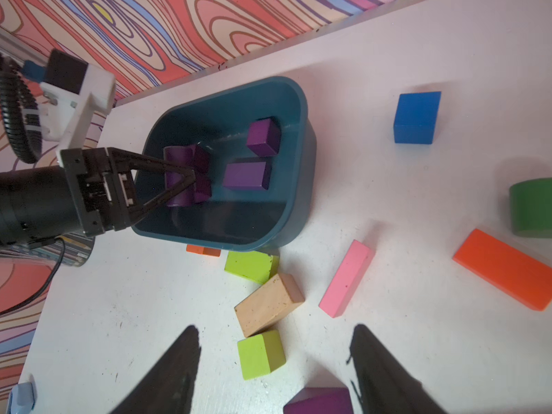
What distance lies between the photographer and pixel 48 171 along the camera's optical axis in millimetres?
193

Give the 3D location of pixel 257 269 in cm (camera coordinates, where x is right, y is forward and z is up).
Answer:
(-2.1, 25.0, -6.3)

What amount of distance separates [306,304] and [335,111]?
7.87 inches

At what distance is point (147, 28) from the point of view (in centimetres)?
40.0

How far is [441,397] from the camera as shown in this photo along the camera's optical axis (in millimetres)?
166

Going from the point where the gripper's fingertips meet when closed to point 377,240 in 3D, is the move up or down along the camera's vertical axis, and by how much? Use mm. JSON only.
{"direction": "up", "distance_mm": 22}

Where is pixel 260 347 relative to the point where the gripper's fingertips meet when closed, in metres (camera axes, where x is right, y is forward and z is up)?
(-0.014, 0.114, -0.068)

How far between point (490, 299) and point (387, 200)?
9.7cm

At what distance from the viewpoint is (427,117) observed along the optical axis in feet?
0.618

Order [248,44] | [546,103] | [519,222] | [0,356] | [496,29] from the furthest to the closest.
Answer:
[0,356]
[248,44]
[496,29]
[546,103]
[519,222]

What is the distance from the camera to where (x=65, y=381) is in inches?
15.48

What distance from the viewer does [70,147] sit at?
19.4 centimetres

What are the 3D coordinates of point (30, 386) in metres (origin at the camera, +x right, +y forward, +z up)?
(-0.468, 0.436, -0.320)

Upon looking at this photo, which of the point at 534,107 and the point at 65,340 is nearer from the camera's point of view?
the point at 534,107

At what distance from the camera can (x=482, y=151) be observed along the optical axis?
190mm

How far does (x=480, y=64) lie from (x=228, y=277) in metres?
0.321

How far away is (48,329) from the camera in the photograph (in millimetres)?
468

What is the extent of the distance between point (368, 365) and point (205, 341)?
0.249m

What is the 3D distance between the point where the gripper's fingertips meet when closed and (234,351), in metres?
0.193

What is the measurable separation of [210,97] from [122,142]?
0.356 metres

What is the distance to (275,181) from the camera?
0.282m

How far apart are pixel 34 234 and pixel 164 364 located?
20.3 cm

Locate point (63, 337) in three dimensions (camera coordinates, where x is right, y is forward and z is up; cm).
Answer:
(-39.7, 42.9, -22.9)

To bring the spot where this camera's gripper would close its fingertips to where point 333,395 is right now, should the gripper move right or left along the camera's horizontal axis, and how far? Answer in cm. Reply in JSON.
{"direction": "right", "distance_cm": 4.6}

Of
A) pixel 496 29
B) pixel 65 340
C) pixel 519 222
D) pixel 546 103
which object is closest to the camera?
pixel 519 222

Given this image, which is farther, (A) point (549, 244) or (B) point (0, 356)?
(B) point (0, 356)

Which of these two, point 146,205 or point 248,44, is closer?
point 146,205
